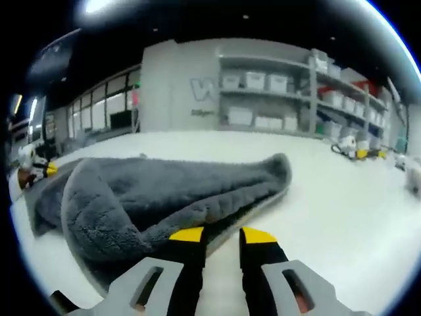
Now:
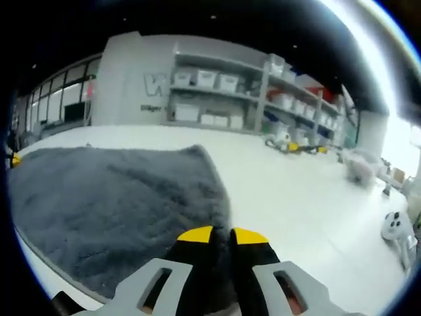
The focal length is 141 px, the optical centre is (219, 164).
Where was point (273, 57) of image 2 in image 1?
[316, 53]
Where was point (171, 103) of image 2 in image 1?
[222, 106]
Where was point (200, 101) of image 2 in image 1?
[252, 104]
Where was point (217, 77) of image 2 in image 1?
[266, 78]
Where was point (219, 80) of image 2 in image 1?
[268, 81]
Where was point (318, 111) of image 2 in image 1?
[367, 108]
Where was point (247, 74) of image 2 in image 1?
[295, 72]
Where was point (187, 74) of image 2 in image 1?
[235, 77]
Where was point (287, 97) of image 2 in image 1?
[337, 94]
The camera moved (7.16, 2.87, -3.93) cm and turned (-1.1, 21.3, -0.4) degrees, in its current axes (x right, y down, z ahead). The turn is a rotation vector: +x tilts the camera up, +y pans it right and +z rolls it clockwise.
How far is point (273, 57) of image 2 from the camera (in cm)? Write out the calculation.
Same point in image 1: (316, 53)
Lens distortion: too large to triangulate
Estimated depth: about 186.9 cm
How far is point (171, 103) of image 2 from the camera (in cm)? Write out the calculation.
Same point in image 1: (222, 106)
Lens distortion: too large to triangulate
Estimated depth: about 233.8 cm
